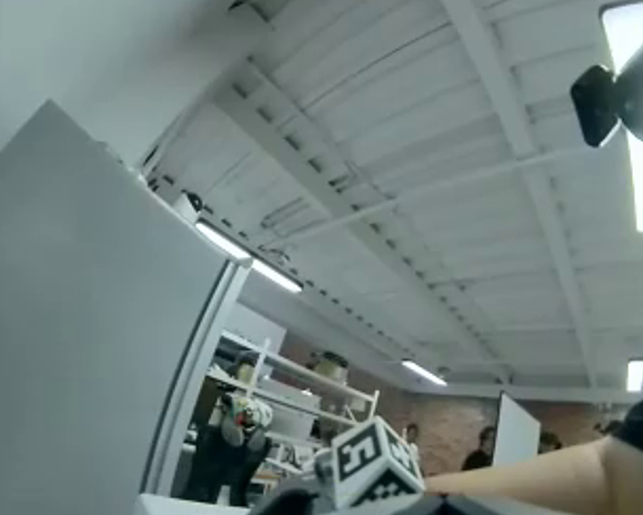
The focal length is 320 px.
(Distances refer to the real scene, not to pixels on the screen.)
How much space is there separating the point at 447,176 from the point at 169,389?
6.327 ft

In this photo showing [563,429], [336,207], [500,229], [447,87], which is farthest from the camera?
[563,429]

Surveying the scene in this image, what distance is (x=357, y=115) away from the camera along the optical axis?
192.3 centimetres

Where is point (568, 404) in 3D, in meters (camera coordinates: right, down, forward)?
(3.215, 1.845, 3.049)

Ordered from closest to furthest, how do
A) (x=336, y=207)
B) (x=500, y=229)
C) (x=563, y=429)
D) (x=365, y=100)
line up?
(x=365, y=100) < (x=500, y=229) < (x=336, y=207) < (x=563, y=429)

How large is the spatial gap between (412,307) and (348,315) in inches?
36.78

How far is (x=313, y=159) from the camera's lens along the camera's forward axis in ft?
7.687

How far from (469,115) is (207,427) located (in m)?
2.312

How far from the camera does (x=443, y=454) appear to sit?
3.438 meters

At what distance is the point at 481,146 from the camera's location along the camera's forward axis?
5.645 ft

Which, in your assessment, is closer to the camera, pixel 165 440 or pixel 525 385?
pixel 165 440

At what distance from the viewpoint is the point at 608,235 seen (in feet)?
5.477

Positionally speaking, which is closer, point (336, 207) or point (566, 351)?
point (336, 207)

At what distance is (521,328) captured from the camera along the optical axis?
3.038 meters

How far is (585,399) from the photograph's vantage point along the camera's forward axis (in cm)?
286.7

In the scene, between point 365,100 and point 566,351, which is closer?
point 365,100

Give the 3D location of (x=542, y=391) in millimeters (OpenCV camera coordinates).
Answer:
(2902, 1705, 3274)

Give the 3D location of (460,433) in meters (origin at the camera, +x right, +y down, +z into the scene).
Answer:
(1.770, 2.319, 3.494)

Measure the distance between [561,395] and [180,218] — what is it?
14.794 feet

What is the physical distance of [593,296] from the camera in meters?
2.176

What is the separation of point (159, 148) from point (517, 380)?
455.2cm

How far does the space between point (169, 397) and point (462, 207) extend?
209.3 cm

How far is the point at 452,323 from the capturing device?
3.219 m
